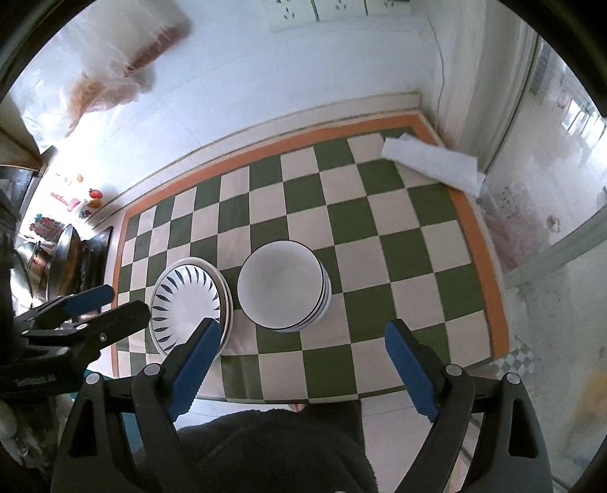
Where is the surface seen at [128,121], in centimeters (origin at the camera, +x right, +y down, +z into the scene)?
(-38.7, -30.3, 34.9)

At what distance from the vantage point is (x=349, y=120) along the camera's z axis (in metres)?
0.435

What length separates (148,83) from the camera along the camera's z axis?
11.19 inches

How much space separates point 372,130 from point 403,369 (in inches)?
17.89

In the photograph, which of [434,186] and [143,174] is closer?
[434,186]

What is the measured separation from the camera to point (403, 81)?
0.352m

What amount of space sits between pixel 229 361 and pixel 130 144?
54.5 cm

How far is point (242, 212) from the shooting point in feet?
1.410

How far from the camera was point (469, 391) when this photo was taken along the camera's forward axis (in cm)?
5.6

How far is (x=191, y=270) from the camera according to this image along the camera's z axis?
0.392 meters

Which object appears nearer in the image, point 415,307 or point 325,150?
point 415,307

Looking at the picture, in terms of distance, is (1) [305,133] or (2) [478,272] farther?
(1) [305,133]

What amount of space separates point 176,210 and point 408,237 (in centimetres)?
49.5

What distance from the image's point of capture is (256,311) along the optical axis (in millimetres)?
275

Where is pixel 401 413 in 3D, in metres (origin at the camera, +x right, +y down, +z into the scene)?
(0.454, 0.710, 0.825)

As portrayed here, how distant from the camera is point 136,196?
0.583 meters

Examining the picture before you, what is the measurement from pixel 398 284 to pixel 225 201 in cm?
35.8

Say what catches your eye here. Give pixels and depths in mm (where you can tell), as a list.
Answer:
- bowls (282, 286)
- folded white paper (433, 164): 339 mm
